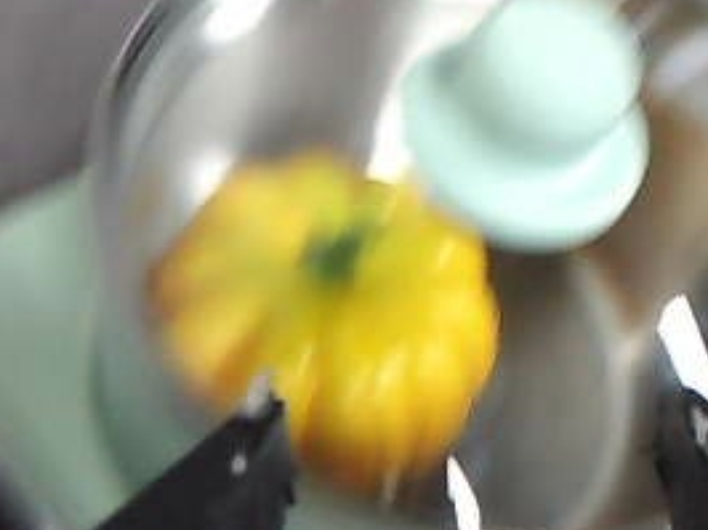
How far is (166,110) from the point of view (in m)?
0.249

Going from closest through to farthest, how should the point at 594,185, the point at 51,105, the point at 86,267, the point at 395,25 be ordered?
the point at 594,185 < the point at 395,25 < the point at 86,267 < the point at 51,105

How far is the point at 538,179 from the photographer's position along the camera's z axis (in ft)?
0.718

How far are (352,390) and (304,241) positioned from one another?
3.7 centimetres

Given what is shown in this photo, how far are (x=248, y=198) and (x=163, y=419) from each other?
0.216ft

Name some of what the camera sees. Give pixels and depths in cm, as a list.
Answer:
- pumpkin [331,304]: 26.3 cm

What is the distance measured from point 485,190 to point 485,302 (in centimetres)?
6.3

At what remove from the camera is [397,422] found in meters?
0.260

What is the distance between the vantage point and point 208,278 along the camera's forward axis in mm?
259

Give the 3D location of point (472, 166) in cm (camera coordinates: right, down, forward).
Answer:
(2.2, -1.8, 22.0)

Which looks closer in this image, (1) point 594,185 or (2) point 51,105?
(1) point 594,185

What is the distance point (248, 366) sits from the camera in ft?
0.823

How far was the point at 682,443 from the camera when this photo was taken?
110 millimetres

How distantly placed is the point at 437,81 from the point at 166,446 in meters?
0.083

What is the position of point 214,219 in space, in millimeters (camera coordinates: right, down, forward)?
(-30, -10, 267)

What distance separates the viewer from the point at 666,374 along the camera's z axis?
0.289 metres

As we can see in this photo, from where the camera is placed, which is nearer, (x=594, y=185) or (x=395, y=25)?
(x=594, y=185)

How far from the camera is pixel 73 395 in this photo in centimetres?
29.0
